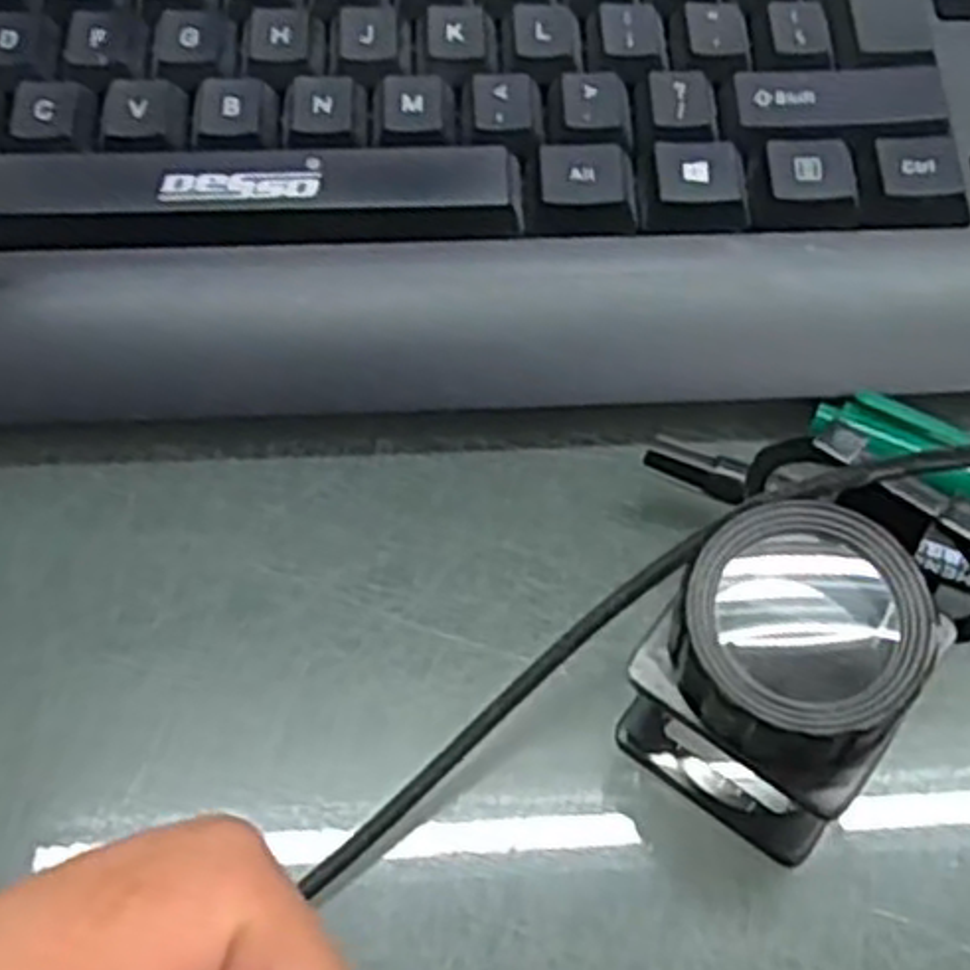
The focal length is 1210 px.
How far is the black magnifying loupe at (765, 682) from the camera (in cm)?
20.1
